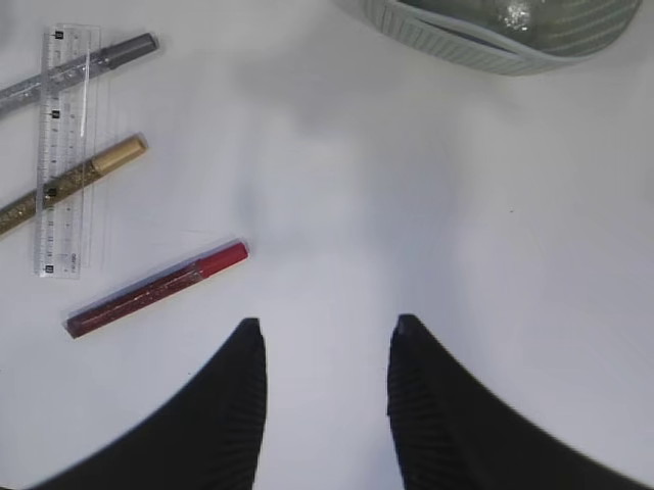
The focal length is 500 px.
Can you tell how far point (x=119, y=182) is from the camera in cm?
around 34.1 cm
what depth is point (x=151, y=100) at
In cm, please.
around 33.8 cm
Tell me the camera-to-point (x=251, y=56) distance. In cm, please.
around 33.6 cm
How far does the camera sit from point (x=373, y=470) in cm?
around 35.3 cm
